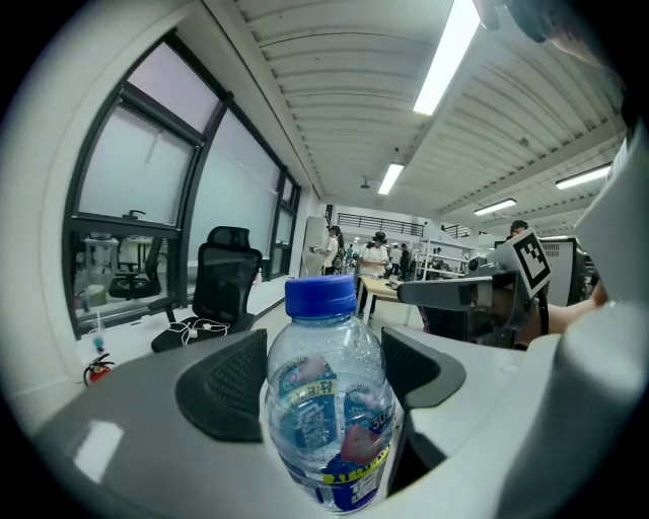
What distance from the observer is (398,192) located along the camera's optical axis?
342.7 centimetres

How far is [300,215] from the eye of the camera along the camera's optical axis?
367.4 centimetres

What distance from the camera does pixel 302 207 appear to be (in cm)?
366.9

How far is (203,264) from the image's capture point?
0.984 m

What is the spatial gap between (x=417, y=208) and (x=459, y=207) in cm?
129.5

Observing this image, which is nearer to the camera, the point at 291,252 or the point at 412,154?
the point at 412,154

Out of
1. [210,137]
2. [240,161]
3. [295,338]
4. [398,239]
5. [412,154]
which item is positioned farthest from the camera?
[398,239]

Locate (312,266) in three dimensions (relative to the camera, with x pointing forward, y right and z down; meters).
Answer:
(3.537, -0.248, 0.197)

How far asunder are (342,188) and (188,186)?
3.751 meters

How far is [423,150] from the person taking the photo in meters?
1.735

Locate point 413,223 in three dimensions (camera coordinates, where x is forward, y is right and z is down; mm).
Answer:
(4382, 2844, -1085)

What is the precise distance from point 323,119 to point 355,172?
5.203 ft

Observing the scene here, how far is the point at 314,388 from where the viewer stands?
0.177 ft

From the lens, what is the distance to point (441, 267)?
3.598 meters

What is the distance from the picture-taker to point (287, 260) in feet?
12.086

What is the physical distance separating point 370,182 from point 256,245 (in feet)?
9.695

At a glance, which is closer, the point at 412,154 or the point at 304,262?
the point at 412,154
